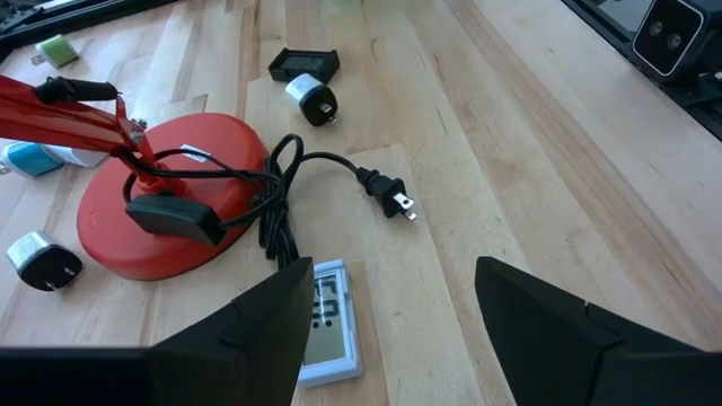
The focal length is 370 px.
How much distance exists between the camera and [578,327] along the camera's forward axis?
2.53 inches

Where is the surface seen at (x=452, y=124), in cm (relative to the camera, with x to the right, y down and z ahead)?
(6.7, -6.2, 27.7)

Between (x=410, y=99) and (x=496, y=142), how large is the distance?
3.35 inches

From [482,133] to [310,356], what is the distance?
7.49 inches

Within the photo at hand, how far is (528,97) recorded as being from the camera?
0.279 metres

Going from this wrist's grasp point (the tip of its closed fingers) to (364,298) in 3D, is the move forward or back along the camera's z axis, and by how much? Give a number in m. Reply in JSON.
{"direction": "forward", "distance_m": 0.100}

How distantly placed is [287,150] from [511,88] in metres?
0.186

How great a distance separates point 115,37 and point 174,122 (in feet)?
1.082

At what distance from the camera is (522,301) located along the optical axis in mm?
80

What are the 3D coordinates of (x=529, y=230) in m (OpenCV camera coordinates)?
(0.097, 0.014, 0.213)

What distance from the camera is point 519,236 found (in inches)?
8.37

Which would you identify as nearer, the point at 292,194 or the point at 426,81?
the point at 292,194

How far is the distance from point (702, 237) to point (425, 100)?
0.647 ft

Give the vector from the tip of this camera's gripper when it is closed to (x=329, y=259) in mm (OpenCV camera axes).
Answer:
(-32, 14, 120)

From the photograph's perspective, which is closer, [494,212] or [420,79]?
[494,212]

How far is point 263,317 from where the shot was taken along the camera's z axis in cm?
6.8

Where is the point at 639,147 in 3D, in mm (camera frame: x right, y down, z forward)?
(176, -38, 232)

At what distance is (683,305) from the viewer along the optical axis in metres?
0.174

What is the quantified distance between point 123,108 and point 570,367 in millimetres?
260

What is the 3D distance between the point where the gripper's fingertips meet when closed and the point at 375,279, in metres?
0.108

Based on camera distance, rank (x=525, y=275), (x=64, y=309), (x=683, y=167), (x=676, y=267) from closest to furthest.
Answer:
(x=525, y=275) → (x=676, y=267) → (x=683, y=167) → (x=64, y=309)

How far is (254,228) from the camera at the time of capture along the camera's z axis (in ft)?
0.840

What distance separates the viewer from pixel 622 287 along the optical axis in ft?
0.606

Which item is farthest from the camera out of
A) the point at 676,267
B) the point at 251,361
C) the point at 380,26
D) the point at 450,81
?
the point at 380,26

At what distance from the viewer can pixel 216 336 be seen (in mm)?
61

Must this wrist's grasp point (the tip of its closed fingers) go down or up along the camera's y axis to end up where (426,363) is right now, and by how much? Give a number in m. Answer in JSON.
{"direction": "down", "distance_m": 0.059}

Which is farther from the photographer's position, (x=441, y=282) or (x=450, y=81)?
(x=450, y=81)
